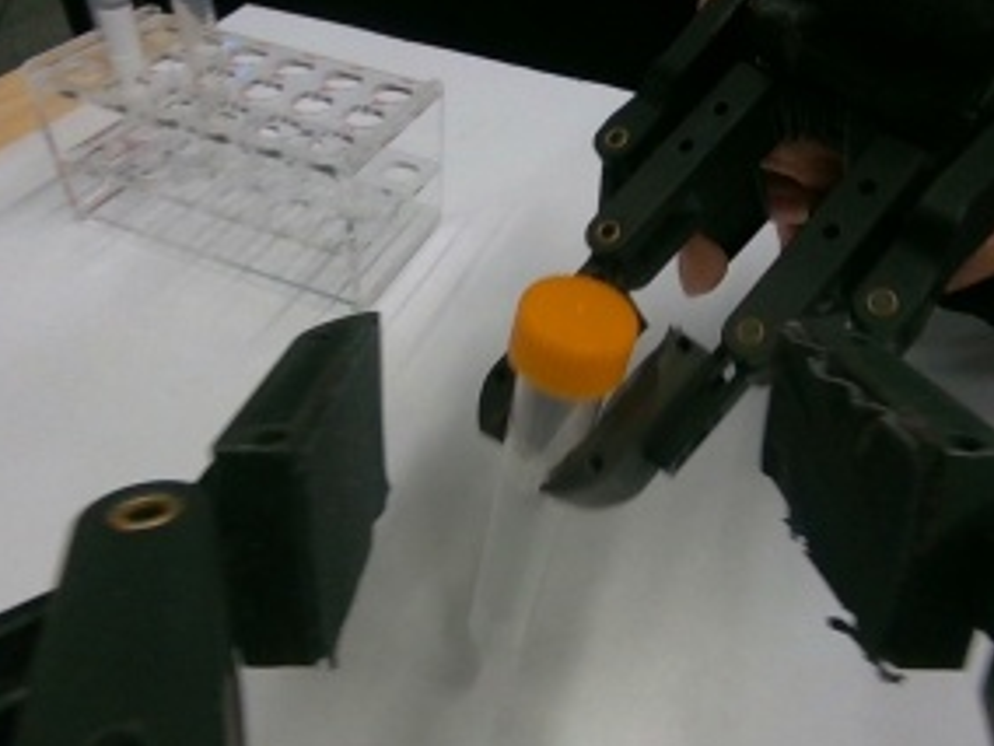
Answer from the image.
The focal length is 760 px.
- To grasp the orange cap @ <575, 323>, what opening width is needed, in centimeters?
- 2.0 centimeters.
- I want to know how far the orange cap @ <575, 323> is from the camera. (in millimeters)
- 127 millimeters.
